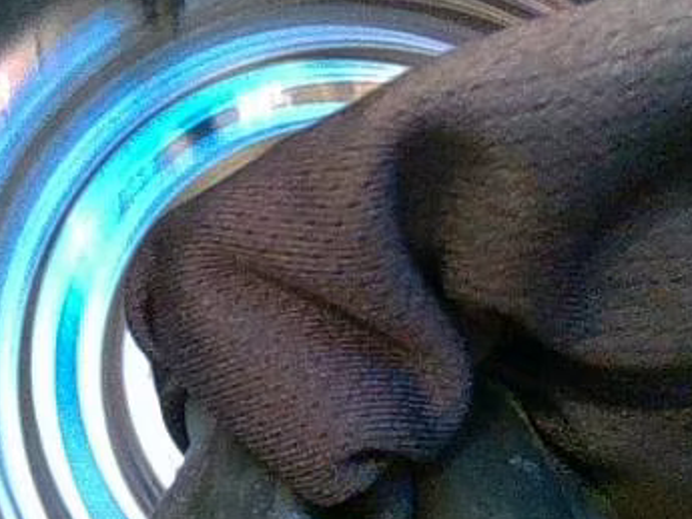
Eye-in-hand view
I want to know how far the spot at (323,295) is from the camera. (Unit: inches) 2.5 inches or so.
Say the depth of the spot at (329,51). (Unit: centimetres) Estimated at 51.7 centimetres.
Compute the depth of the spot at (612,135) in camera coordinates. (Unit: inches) Estimated at 2.3 inches.
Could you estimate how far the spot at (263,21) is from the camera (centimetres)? About 50.8 centimetres.
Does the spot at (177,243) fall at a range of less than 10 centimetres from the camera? yes
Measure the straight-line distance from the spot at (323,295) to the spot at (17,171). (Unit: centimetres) My estimate is 43.9 centimetres.
